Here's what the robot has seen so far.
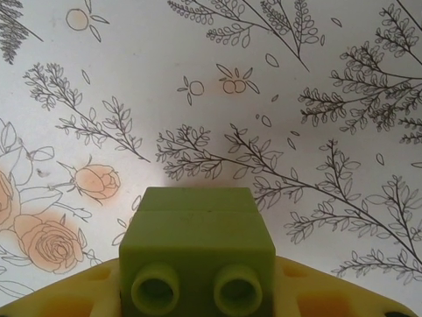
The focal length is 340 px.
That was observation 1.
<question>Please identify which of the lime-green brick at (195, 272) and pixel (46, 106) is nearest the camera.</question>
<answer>The lime-green brick at (195, 272)</answer>
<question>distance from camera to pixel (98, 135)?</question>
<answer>138 mm</answer>
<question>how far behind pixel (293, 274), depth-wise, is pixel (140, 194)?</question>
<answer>63 mm</answer>
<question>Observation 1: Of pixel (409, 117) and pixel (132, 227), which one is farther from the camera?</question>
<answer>Pixel (409, 117)</answer>
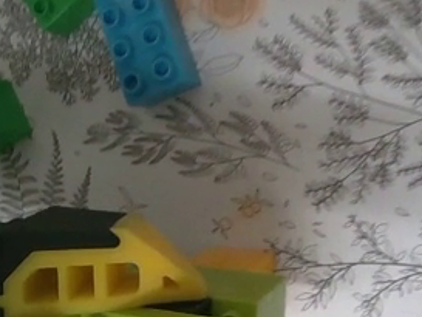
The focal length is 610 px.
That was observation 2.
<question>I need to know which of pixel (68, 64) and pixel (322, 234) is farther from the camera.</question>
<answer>Pixel (68, 64)</answer>
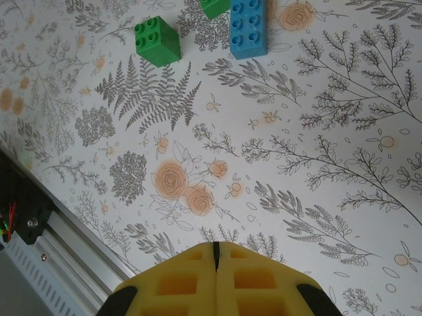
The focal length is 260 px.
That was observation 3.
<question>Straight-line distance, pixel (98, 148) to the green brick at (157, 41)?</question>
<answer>159 mm</answer>
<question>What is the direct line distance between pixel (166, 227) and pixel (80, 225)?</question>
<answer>136 mm</answer>
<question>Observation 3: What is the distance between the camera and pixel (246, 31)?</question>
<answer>236 mm</answer>
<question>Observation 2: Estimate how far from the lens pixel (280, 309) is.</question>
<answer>227 mm</answer>
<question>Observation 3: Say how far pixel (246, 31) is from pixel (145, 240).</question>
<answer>241 mm</answer>
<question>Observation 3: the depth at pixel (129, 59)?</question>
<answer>321 mm</answer>
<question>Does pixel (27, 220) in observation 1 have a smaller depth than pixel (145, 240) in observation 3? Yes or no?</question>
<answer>Yes</answer>
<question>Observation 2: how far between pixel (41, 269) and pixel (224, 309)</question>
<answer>60 mm</answer>
